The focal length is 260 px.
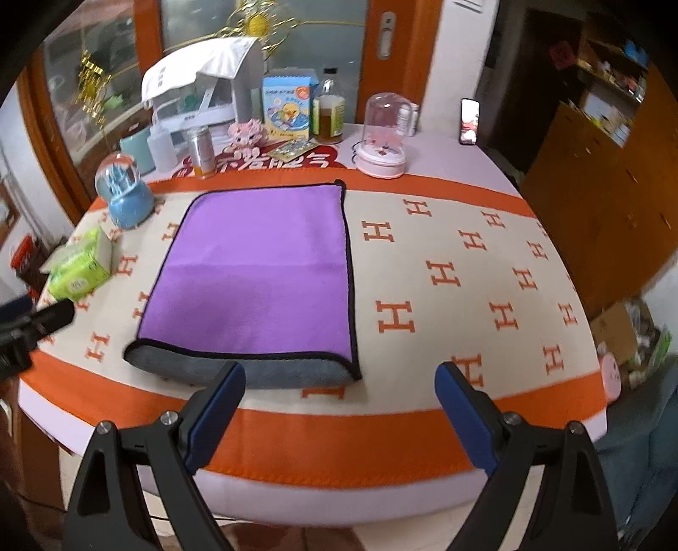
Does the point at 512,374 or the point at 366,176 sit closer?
the point at 512,374

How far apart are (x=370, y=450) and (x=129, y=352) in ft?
0.987

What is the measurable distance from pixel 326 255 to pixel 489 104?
10.666 feet

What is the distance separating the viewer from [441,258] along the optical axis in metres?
0.378

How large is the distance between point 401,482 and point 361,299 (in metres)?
0.225

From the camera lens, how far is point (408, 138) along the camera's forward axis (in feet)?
2.049

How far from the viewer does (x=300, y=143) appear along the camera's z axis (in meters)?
0.544

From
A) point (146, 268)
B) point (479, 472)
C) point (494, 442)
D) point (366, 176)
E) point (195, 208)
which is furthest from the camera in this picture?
point (366, 176)

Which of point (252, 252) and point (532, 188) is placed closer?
point (252, 252)

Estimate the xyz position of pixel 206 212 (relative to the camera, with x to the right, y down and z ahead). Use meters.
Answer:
(-0.232, -0.136, 0.394)

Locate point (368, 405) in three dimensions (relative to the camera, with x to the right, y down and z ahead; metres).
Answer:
(0.031, 0.122, 0.257)

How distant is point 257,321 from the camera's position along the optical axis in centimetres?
29.8

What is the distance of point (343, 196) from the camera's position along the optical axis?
432 millimetres

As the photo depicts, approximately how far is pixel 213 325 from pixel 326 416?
0.562ft

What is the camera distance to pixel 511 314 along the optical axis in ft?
1.084

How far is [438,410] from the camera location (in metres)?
0.255

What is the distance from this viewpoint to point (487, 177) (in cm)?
55.4

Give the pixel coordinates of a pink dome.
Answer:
[384,136]
